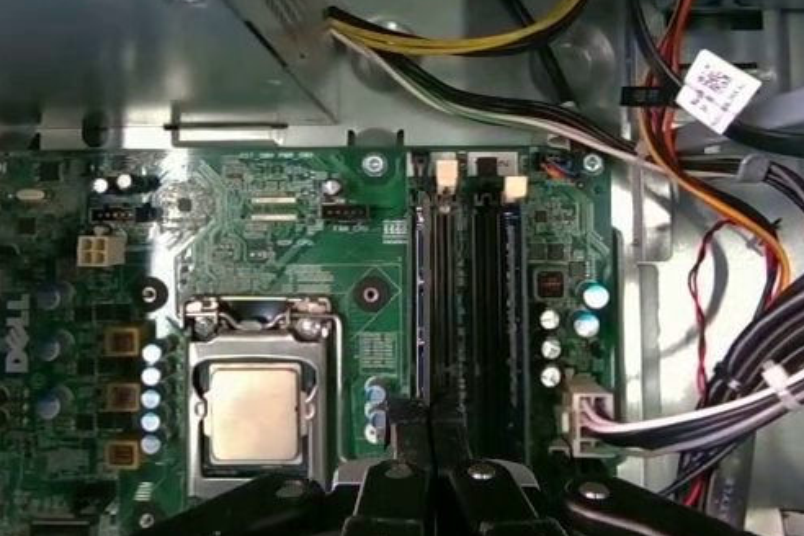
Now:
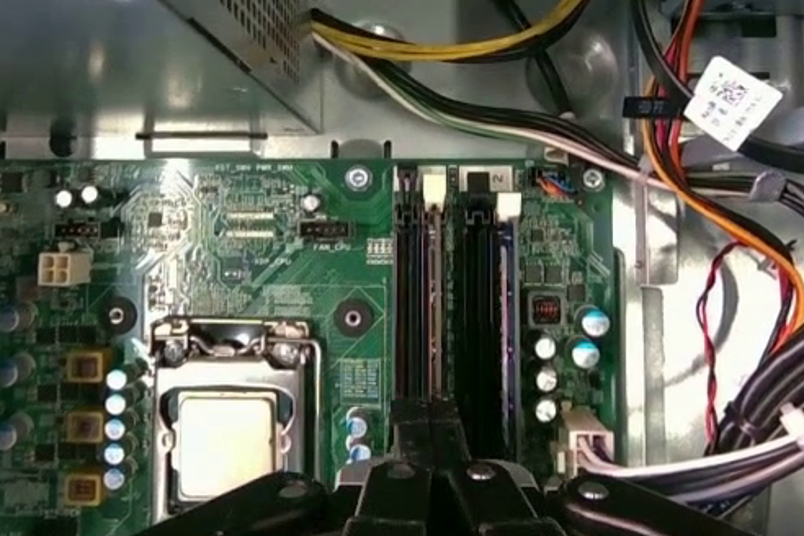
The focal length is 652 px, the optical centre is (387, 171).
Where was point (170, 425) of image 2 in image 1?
[202, 395]
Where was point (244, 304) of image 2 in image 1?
[269, 282]
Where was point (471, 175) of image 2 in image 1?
[480, 161]
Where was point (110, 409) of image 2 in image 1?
[146, 380]
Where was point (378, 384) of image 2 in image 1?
[394, 355]
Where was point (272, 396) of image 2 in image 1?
[296, 367]
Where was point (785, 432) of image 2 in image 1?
[766, 385]
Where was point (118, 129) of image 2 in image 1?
[147, 121]
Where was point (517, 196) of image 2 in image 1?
[522, 180]
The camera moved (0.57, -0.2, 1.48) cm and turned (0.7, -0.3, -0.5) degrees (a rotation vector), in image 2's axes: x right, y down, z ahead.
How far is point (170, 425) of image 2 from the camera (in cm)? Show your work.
In image 1: (202, 395)
Lens distortion: small
Without the rotation = (202, 395) rotated by (-0.7, 0.3, 0.5) degrees = (203, 402)
Disparity in x = 203 - 170 = 33 px
Pixels from centre = 203 - 387 = -184 px
Depth = (focal length * move right - pixels from centre * move ahead) / disparity = (652 * 0.57 - (-184) * 1.48) / 33 = (371.64 - (-272.32)) / 33 = 643.96 / 33 = 19.5 cm
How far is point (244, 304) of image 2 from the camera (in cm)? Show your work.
In image 1: (269, 282)
Lens distortion: small
Without the rotation = (269, 282) rotated by (-0.7, 0.3, 0.5) degrees = (271, 289)
Disparity in x = 271 - 244 = 27 px
Pixels from centre = 271 - 387 = -116 px
Depth = (focal length * move right - pixels from centre * move ahead) / disparity = (652 * 0.57 - (-116) * 1.48) / 27 = (371.64 - (-171.68)) / 27 = 543.32 / 27 = 20.1 cm
